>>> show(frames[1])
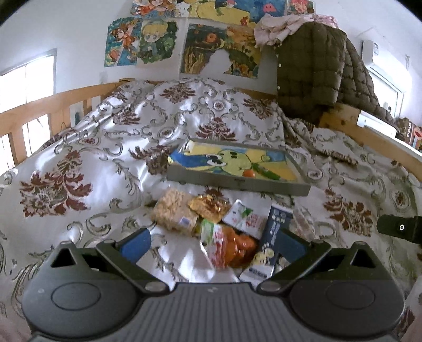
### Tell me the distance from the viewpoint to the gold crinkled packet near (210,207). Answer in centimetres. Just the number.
35.1

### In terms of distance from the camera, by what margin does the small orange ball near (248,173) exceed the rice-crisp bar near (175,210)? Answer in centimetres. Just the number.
15.1

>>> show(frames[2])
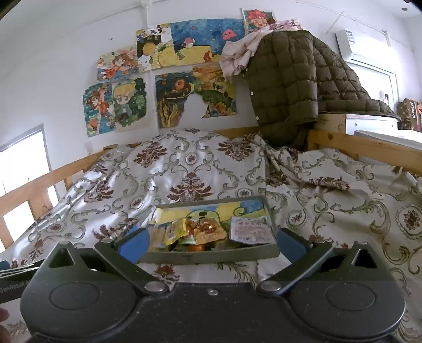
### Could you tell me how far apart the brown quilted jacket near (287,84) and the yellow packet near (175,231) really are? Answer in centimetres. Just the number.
76.2

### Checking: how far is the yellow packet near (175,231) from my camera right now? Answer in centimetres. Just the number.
39.9

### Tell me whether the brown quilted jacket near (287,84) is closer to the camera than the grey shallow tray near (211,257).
No.

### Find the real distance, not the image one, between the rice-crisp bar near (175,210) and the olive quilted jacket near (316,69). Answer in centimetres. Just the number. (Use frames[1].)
94.6

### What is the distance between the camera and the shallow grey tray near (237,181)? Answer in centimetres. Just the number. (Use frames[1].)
43.6

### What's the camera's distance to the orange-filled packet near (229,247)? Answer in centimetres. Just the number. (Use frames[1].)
27.2

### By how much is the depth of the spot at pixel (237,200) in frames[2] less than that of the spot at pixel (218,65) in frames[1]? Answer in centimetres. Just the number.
54.2

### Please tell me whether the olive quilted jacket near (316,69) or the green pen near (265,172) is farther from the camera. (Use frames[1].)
olive quilted jacket

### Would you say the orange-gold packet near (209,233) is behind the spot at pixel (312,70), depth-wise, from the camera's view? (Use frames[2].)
No.

